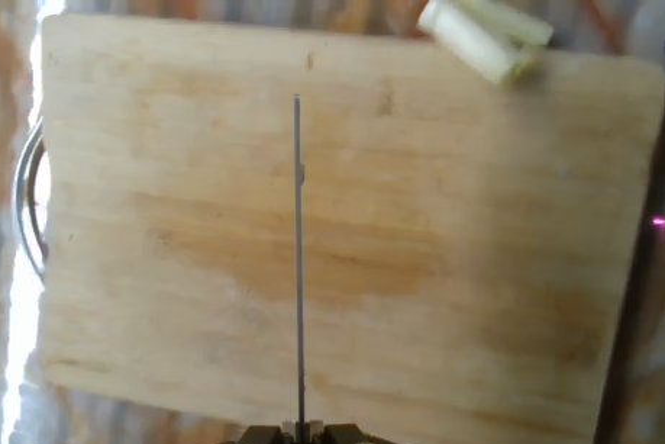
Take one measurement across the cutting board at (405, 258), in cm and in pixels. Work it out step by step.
Actual size ≈ 32.8 cm
Opposite edges: (50, 228), (626, 277)
Size in pixels = √((626 − 50)² + (277 − 228)²) = 578 px
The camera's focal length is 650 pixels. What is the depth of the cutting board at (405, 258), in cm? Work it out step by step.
Depth = focal length × actual size / size in pixels = 650 × 32.8 / 578 = 36.9 cm
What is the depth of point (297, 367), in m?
0.370
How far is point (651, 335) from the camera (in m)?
0.352
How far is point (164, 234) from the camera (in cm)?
38.5
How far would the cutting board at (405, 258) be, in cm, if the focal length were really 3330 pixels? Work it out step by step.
Depth = focal length × actual size / size in pixels = 3330 × 32.8 / 578 = 189.0 cm
